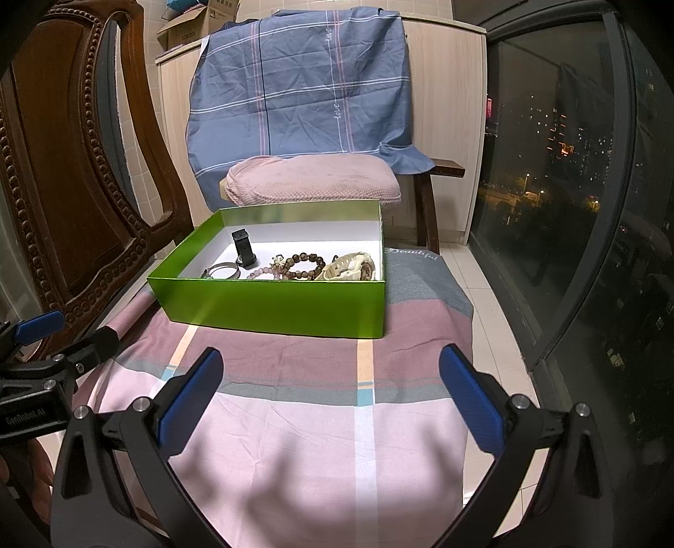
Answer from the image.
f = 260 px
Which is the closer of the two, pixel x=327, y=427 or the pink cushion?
pixel x=327, y=427

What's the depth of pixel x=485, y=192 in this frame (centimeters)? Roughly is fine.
about 104 centimetres

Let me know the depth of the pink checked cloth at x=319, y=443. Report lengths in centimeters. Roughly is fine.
about 17 centimetres

